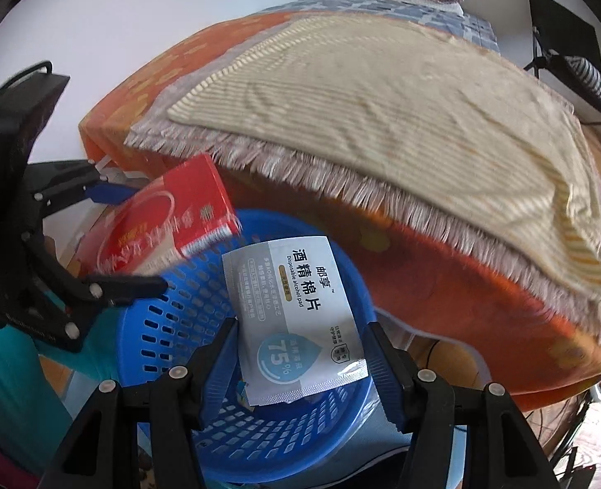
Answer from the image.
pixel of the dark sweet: no dark sweet visible
the surface at (216, 182)–the surface at (276, 439) distance (metres): 0.260
Euclidean the surface at (399, 251)–the wide bed at (381, 105) (metres): 0.143
the surface at (407, 169) distance from viewpoint (metres): 0.174
pixel of the flat grey-white foil alcohol-pad sachet: (293, 322)
